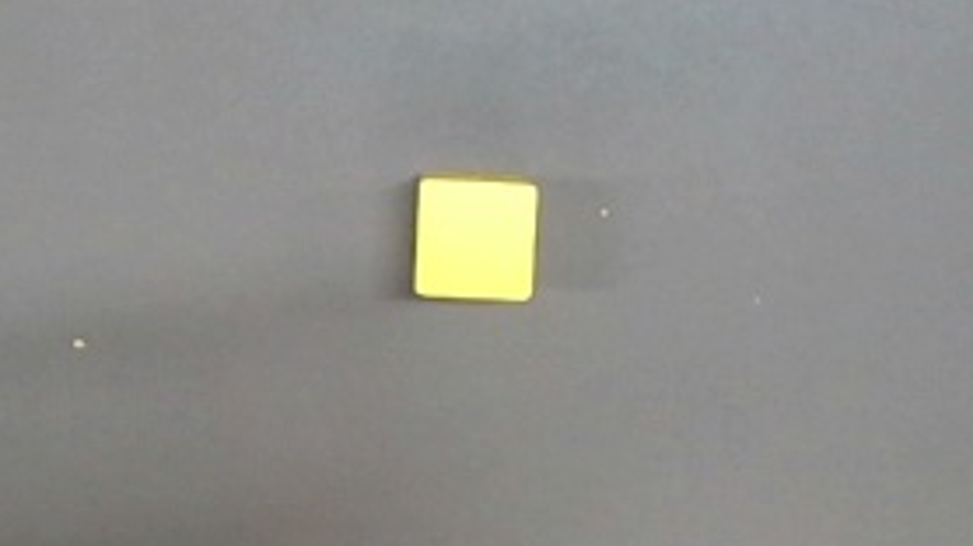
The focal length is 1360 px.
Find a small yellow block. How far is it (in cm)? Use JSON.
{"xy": [474, 218], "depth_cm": 56.5}
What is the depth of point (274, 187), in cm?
61.0
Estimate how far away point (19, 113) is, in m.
0.60
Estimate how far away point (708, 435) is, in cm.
63.5
